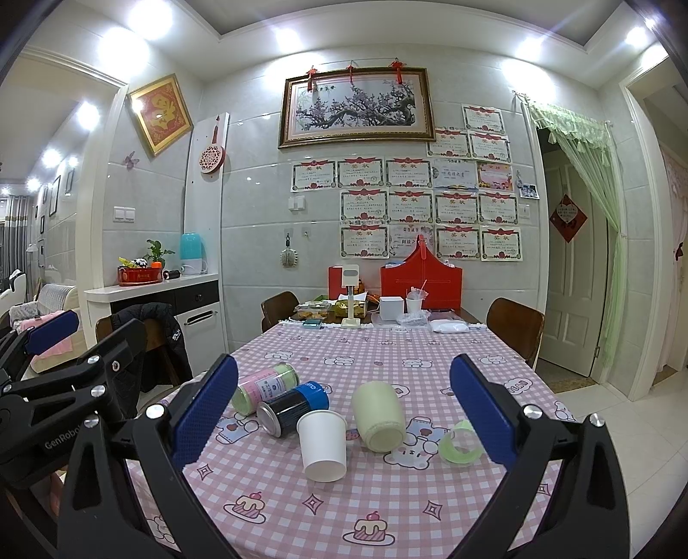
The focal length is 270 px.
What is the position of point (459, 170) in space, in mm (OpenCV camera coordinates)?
(674, -640, 1337)

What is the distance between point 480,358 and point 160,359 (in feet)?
4.216

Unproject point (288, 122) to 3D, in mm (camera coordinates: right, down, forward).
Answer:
(-348, -1018, 1472)

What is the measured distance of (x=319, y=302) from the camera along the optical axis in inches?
46.03

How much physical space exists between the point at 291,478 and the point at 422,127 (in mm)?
1658

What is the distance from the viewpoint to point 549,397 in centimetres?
38.4

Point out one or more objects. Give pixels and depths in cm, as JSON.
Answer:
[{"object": "white paper cup", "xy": [323, 445], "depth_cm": 28.5}]

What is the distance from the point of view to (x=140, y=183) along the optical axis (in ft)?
3.973

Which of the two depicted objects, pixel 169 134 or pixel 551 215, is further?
pixel 551 215

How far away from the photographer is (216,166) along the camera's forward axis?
5.036ft

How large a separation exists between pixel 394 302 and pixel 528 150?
4.369ft

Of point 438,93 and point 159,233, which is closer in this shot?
point 438,93

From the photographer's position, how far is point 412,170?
1391 millimetres

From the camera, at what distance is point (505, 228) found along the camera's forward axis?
1.323 m

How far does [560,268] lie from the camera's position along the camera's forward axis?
178.2 cm

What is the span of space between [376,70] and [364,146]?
592 mm

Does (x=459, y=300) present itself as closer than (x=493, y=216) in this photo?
Yes

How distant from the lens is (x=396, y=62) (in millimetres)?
1284
